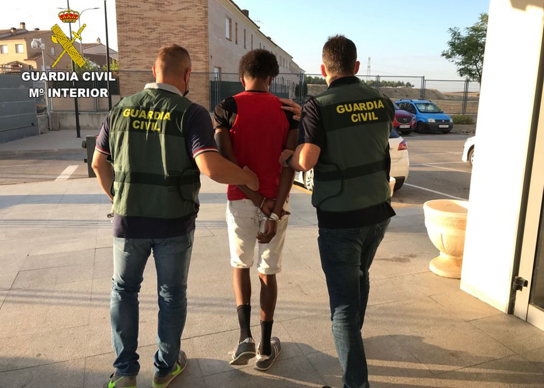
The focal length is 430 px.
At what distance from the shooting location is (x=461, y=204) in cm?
451

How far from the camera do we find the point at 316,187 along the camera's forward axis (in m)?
2.36

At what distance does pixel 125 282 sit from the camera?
7.72 ft

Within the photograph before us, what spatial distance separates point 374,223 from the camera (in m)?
2.34

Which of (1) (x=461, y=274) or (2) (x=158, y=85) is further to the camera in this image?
(1) (x=461, y=274)

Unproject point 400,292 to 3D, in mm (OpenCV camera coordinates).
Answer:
(1138, 872, 3836)

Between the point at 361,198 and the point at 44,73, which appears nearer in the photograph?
the point at 361,198

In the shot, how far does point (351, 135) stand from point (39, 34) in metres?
76.1

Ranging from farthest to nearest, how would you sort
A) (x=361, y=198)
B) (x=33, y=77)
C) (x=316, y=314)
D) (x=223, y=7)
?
(x=223, y=7) → (x=33, y=77) → (x=316, y=314) → (x=361, y=198)

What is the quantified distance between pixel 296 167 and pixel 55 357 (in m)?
2.01

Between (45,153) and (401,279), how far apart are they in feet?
49.4

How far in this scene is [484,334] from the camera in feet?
10.3

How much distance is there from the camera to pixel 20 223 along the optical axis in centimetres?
610

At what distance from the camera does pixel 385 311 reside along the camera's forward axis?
11.4ft

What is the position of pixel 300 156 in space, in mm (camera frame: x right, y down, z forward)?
(148, -192, 2223)

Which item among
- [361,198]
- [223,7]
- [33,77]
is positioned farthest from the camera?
[223,7]

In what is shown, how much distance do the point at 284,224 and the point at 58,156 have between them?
1440cm

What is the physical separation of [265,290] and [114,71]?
26232 millimetres

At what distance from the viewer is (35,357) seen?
110 inches

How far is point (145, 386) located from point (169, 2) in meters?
26.2

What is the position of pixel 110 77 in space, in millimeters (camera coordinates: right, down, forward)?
(-9092, -6557, 24422)

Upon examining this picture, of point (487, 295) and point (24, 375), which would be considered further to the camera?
point (487, 295)

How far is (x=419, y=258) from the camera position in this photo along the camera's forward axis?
15.3ft
